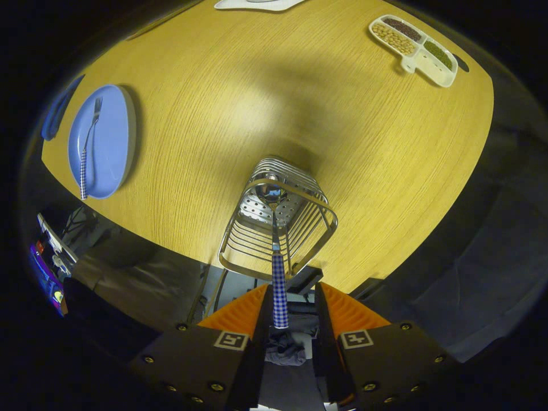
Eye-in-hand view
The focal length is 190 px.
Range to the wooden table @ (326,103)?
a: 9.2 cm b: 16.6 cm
b
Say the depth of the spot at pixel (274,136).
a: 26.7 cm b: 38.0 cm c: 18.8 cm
c
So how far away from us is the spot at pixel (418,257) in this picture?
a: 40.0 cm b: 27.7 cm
b
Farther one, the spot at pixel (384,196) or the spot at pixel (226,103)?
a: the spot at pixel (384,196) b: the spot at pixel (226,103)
a
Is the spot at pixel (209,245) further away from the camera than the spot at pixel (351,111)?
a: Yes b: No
a
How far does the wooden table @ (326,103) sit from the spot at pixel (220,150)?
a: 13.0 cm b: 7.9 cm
a
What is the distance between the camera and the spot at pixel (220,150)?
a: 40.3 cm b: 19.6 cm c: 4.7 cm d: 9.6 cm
b
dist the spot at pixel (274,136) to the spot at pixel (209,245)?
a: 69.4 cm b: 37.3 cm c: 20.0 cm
c
